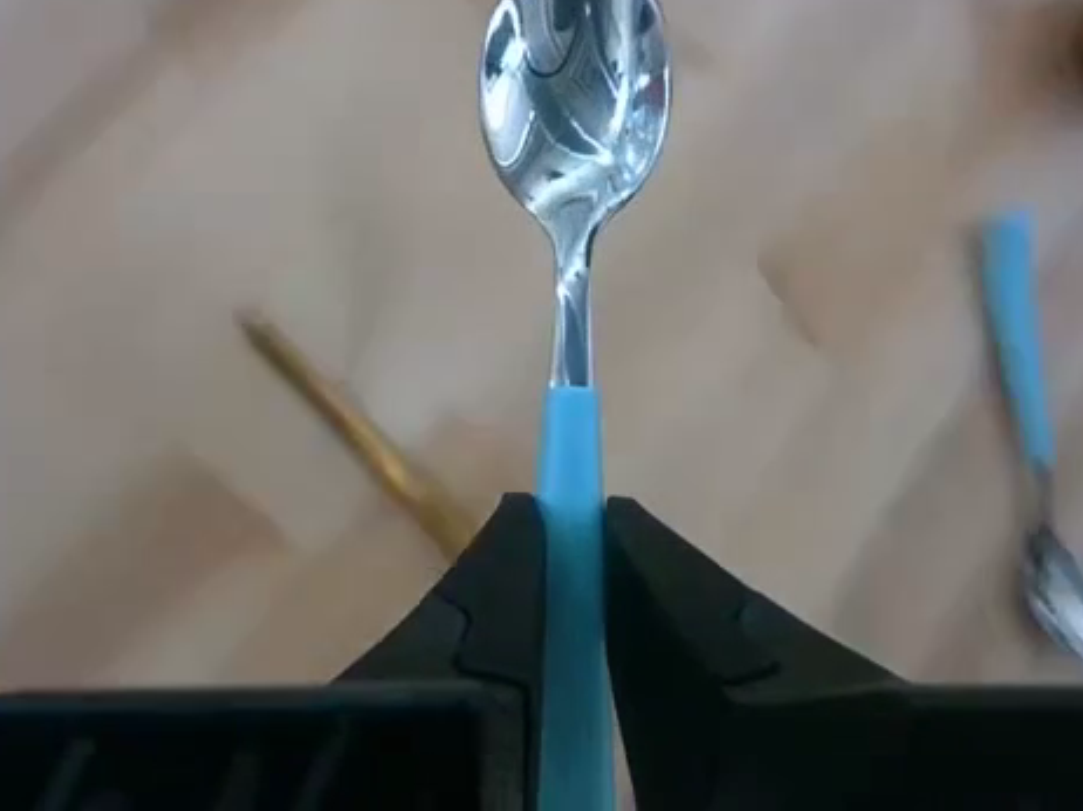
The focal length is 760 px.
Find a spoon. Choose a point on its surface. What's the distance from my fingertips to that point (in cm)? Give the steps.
Where the fingertips would meet: pixel (571, 528), depth ≈ 11.0 cm
Spoon: pixel (1060, 596), depth ≈ 26.6 cm
Ahead = object depth − fingertip depth = 26.6 − 11.0 = 15.6 cm
Right of the fingertips ≈ 18.8 cm
Down from the fingertips ≈ 5.2 cm
Distance = √(ahead² + right² + down²) = √(15.6² + 18.8² + 5.2²) = 25.0 cm
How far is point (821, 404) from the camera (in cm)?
23.3
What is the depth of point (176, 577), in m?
0.166
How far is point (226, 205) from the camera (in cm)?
17.0
